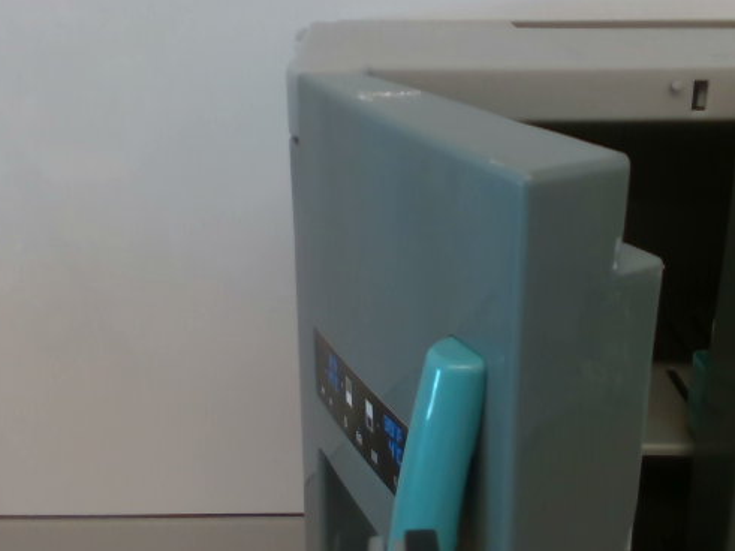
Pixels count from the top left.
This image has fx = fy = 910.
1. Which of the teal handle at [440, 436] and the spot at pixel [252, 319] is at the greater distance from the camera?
The spot at pixel [252, 319]
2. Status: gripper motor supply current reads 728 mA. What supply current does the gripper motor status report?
728 mA
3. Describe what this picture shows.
A grey-blue appliance, which looks like a toy or model fridge, stands with its door open in front of a pale wall, showing a turquoise handle and a dark control panel.
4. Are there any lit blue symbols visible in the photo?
Yes, there are.
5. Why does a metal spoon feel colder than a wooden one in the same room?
Metal conducts heat away from your hand faster than wood does.
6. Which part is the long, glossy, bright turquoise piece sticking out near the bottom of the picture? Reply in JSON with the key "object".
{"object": "handle"}
